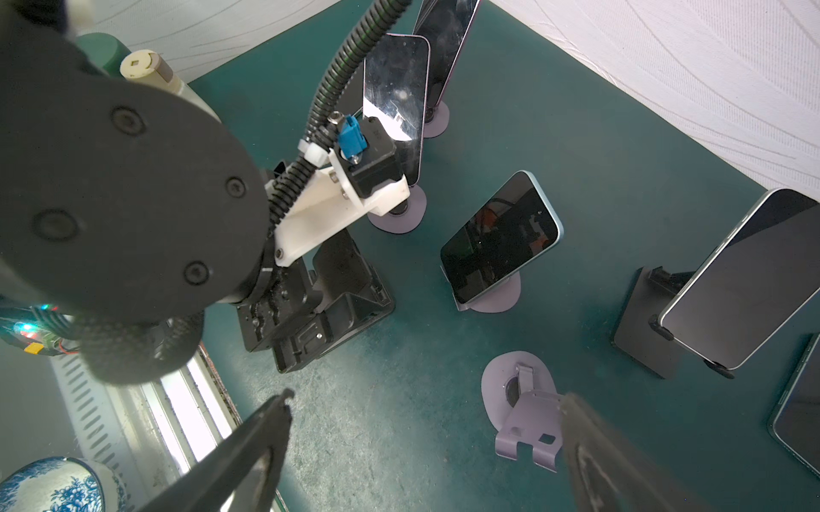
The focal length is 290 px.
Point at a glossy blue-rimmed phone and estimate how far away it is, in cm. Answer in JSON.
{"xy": [501, 239], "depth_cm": 27.7}
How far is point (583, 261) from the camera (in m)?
0.384
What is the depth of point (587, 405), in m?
0.085
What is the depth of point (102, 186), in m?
0.068
